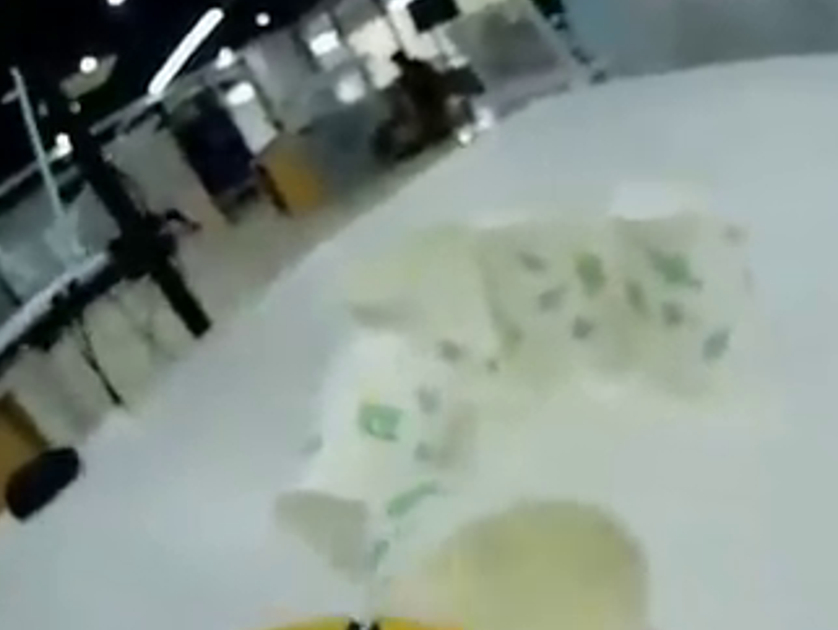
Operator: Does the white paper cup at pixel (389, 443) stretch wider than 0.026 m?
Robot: Yep.
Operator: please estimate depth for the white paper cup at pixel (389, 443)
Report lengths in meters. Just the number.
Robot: 0.215
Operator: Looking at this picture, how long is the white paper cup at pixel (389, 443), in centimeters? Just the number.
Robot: 9.7
